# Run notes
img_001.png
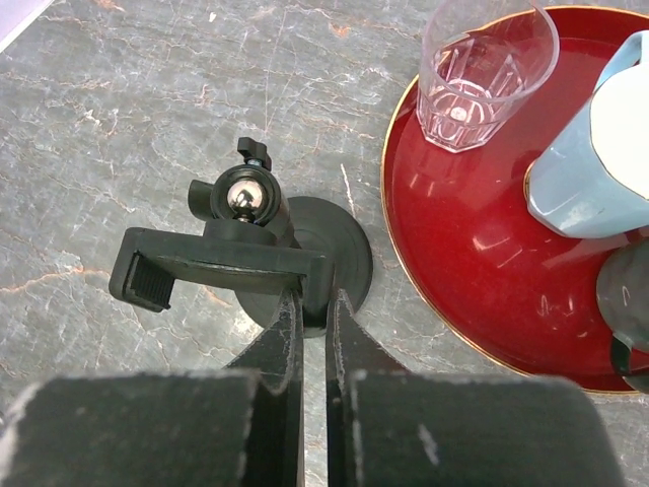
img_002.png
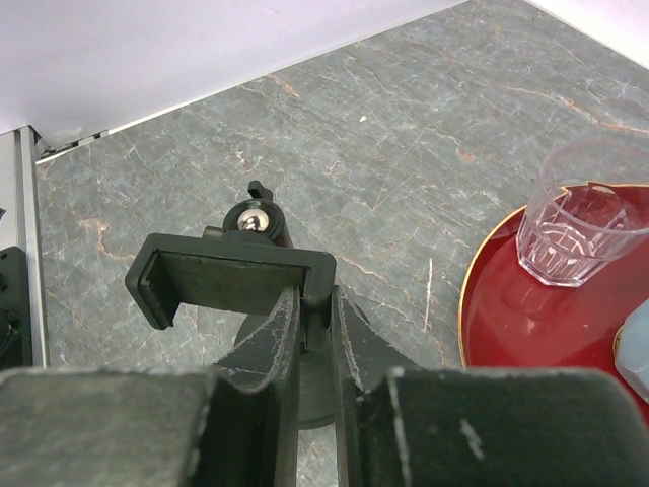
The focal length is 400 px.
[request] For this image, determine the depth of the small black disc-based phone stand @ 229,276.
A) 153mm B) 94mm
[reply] A
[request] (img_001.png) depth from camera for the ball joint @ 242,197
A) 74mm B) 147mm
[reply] B
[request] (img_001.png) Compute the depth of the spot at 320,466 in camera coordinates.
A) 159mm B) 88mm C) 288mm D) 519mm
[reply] C
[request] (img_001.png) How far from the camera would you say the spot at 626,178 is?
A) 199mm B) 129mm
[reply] A
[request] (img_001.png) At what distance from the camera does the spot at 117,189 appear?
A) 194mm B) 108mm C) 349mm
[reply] C
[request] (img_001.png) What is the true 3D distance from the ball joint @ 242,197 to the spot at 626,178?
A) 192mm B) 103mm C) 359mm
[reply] A
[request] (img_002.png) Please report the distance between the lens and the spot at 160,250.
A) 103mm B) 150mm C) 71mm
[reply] B
